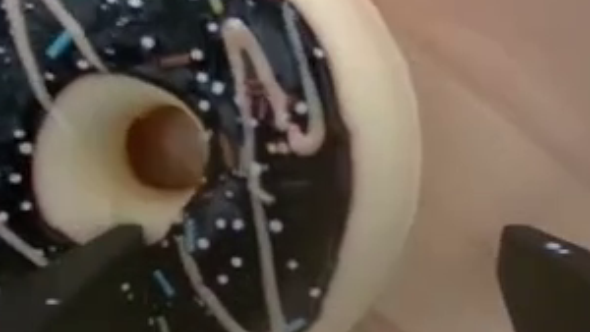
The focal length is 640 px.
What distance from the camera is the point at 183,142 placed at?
0.376 ft

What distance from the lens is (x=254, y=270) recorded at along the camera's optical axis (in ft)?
0.30

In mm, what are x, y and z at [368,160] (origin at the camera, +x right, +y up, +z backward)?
(10, 1, -90)

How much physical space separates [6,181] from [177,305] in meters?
0.03

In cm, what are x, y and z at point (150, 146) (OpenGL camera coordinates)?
(-2.6, 0.4, -11.4)

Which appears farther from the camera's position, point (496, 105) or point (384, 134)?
point (496, 105)

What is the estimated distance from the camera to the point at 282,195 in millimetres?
89

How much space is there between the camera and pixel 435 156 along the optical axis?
0.12 m

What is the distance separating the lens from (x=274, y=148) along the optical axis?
0.09 m

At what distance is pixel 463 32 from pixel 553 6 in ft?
0.05

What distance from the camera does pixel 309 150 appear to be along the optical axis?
88 millimetres

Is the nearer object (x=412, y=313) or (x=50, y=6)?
(x=50, y=6)

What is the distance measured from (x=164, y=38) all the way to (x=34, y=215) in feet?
0.12

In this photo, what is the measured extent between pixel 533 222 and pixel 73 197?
0.08 metres

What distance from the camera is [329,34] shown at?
0.09 meters

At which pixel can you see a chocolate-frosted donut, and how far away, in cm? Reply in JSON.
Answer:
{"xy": [172, 140], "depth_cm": 11.4}

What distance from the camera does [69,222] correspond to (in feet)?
0.33
